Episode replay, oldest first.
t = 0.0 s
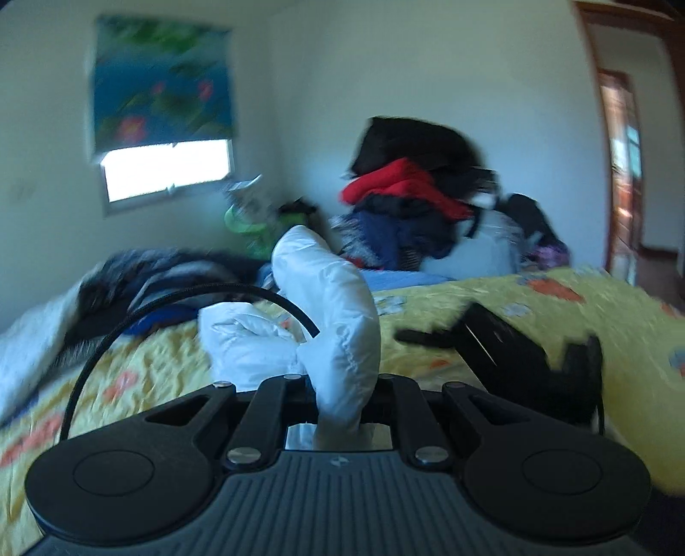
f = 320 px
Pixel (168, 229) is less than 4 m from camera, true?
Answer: yes
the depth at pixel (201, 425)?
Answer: Its depth is about 0.07 m.
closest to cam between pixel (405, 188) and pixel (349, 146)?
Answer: The nearer one is pixel (405, 188).
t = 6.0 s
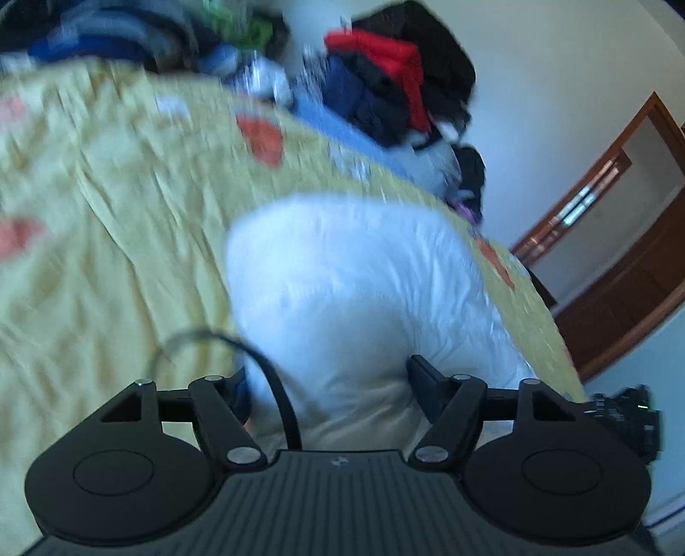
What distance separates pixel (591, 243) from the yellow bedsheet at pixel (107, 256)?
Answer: About 4.06 m apart.
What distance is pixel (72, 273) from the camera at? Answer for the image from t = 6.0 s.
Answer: Approximately 0.16 m.
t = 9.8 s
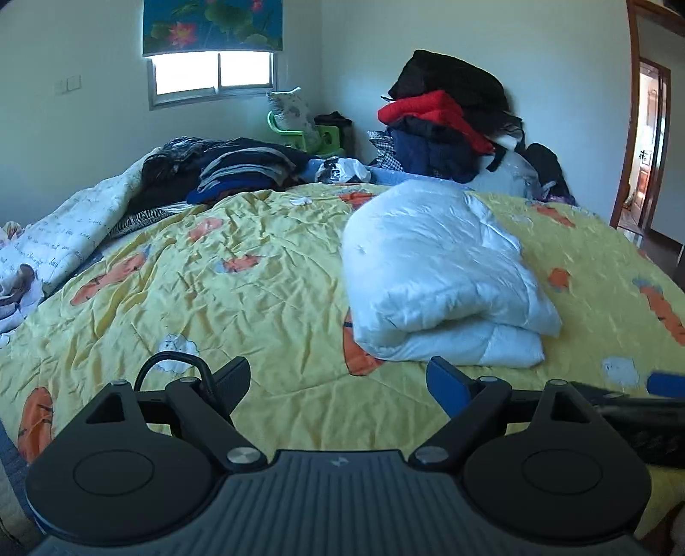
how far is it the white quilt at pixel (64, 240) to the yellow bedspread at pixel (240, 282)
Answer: I'd say 0.64 m.
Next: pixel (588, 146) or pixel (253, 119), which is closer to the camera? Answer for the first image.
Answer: Going with pixel (588, 146).
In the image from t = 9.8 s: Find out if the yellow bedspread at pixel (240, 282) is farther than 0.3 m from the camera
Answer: yes
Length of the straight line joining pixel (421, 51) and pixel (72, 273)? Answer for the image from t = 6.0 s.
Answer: Just about 1.57 m.
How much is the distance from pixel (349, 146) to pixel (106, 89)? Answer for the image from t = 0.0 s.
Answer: My estimate is 1.86 m.
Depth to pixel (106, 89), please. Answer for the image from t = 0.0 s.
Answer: The depth is 1.37 m.
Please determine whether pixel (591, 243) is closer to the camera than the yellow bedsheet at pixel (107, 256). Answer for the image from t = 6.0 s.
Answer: no
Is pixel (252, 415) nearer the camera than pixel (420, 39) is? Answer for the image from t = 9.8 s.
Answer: yes
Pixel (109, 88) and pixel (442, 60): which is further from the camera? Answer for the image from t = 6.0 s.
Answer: That's pixel (442, 60).
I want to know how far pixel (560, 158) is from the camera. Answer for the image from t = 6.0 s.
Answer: The camera is 1.58 m from pixel (560, 158).
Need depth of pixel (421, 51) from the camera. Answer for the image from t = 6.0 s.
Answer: I'd estimate 1.16 m.
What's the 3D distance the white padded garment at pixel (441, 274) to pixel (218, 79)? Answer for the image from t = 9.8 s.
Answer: Roughly 2.37 m in a straight line.
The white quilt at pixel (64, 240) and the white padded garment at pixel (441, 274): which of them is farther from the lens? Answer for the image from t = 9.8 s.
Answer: That would be the white quilt.
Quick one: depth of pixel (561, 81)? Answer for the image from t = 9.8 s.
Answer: About 1.41 m from the camera.
